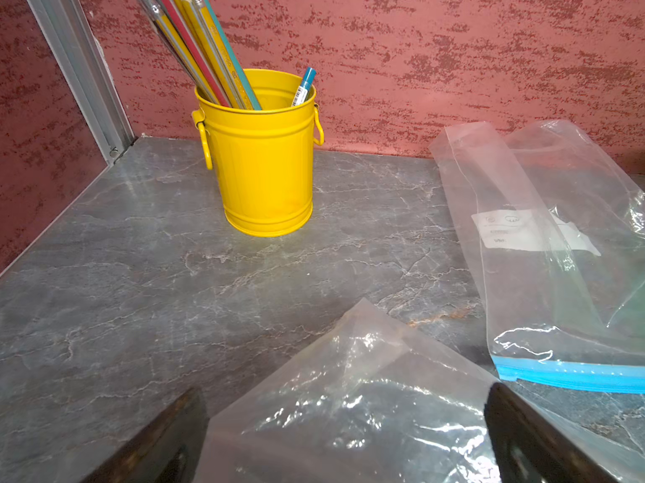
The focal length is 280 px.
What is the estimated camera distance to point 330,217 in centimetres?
30.7

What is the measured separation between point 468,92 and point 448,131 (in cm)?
7.2

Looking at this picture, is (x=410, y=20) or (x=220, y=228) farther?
(x=410, y=20)

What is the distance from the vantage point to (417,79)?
1.215 feet

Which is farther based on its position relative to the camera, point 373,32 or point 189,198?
point 373,32

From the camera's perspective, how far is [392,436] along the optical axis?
6.57 inches

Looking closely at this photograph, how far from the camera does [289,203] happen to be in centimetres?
26.6

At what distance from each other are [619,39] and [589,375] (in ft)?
1.337

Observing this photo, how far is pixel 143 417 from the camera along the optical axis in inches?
6.92

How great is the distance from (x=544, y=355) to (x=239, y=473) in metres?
0.224

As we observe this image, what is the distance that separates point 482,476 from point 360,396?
0.254ft

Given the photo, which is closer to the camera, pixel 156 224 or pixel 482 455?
pixel 482 455

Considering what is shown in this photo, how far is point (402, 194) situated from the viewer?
343 millimetres

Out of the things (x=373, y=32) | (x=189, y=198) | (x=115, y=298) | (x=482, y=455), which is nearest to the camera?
(x=482, y=455)

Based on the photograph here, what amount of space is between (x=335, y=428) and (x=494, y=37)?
0.432 m

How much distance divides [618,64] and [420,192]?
31.8cm

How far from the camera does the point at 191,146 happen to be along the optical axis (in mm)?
392

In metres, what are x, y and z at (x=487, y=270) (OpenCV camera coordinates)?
(0.161, 0.026, 0.263)

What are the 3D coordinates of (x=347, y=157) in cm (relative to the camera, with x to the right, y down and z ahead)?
(3.6, -11.2, 39.8)

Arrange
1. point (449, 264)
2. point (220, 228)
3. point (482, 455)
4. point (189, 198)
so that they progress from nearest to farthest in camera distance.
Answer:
point (482, 455) → point (449, 264) → point (220, 228) → point (189, 198)

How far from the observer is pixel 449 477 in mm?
153

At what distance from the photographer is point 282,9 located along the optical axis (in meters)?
0.329

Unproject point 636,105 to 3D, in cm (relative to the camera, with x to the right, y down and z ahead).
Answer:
(46.4, -18.8, 37.5)
